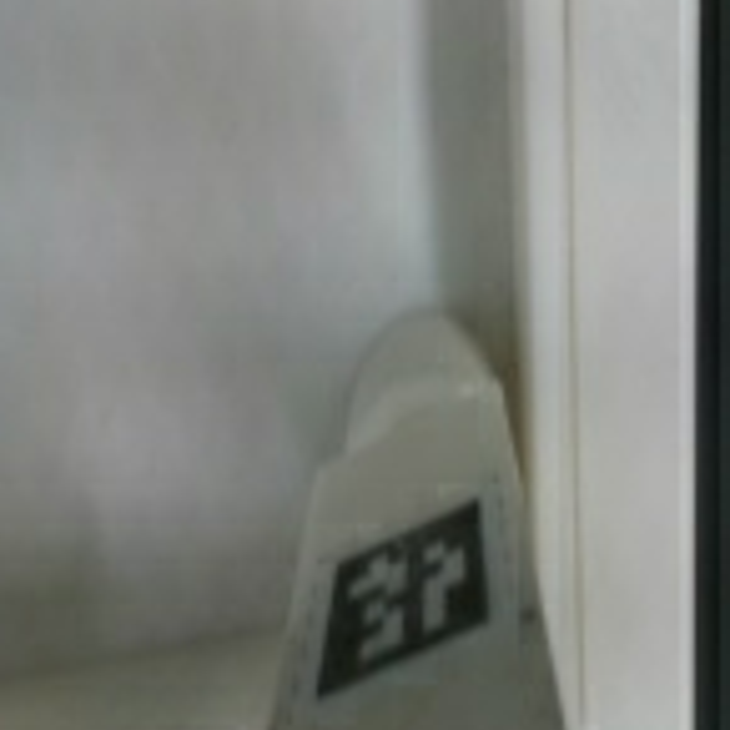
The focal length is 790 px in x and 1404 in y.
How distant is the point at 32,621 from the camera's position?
172 millimetres

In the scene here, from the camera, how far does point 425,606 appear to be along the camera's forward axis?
0.315 feet

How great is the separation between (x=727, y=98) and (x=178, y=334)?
112 millimetres

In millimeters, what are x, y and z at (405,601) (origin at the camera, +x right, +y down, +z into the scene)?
(5, 17, 98)

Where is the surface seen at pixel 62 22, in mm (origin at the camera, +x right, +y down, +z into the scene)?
(-55, -35, 154)

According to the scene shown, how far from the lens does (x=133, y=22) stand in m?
0.154

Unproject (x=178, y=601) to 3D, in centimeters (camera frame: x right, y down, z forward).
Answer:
(-3.9, 2.8, 17.0)

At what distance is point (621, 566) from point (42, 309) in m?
0.114

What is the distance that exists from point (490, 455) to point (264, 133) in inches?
2.50

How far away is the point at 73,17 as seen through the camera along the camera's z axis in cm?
15.4

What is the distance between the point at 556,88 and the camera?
12.6cm

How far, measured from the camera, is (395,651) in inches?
3.63

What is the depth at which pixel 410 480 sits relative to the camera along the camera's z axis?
11.7 cm

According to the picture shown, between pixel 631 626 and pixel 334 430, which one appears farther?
pixel 334 430

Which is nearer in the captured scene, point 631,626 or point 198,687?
point 631,626

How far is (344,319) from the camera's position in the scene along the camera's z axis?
160 millimetres

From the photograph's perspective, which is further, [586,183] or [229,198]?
[229,198]

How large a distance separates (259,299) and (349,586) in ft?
0.208

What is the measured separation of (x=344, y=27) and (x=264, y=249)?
0.094 feet

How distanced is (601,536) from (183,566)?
0.086m

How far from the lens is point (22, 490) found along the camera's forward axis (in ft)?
0.551
